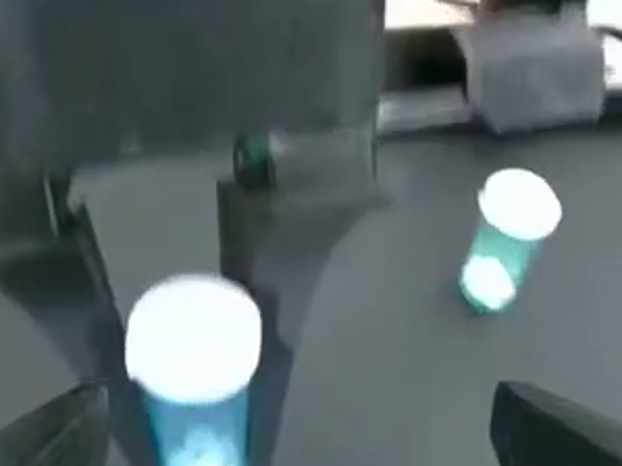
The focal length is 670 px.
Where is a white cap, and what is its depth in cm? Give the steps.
Pixel: (194, 323)
Edge pixels: (125, 339), (261, 339)
Apparent span = 261 − 125 = 136 px
Actual span ≈ 2.6 cm
Depth = focal length × actual span / apparent span = 670 × 2.6 / 136 = 12.8 cm
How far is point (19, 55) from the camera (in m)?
0.060
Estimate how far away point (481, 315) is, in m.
0.301
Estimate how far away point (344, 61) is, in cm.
6.8
